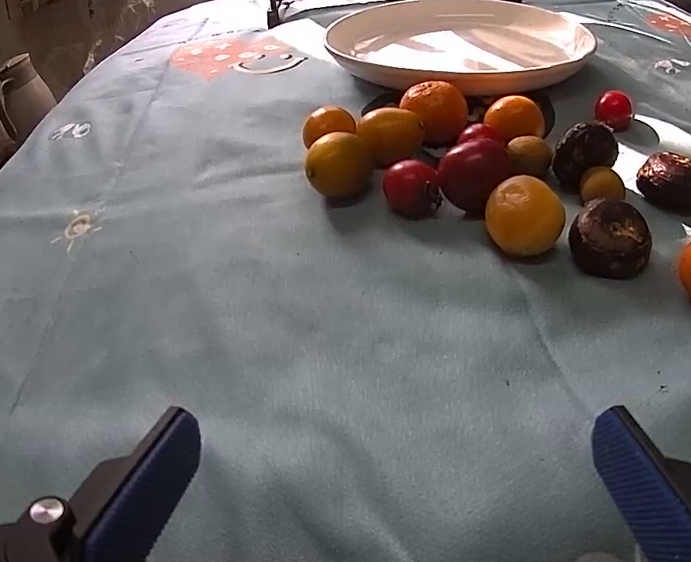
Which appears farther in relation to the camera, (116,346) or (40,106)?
(40,106)

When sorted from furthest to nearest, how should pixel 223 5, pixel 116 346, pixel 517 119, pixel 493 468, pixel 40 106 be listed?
pixel 40 106
pixel 223 5
pixel 517 119
pixel 116 346
pixel 493 468

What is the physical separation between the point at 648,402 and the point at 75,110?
559mm

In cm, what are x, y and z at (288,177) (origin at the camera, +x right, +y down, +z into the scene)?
(-3.7, -6.6, 30.6)

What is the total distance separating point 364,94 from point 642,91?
248 millimetres

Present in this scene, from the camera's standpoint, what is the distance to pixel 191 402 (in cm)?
19.0

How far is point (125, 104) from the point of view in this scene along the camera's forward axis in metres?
0.441

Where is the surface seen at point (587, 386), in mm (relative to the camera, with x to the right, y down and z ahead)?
(90, 40, 164)

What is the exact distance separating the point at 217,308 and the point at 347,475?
0.112 m

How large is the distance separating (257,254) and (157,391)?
9.2 cm

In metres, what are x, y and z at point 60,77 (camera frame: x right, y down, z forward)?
(-0.911, -0.620, 1.233)

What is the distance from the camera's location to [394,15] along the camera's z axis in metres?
0.486

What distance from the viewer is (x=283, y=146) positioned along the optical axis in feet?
1.101

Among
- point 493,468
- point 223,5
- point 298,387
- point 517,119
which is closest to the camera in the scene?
point 493,468

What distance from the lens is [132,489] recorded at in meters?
0.082

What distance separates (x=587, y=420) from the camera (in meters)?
0.149

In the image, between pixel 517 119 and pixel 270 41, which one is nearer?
pixel 517 119

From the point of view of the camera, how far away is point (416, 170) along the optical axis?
9.77 inches

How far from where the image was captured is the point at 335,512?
142mm

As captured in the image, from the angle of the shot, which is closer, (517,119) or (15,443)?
(15,443)

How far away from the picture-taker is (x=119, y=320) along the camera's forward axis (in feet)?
0.760

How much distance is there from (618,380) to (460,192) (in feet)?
0.406

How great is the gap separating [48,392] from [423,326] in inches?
7.20
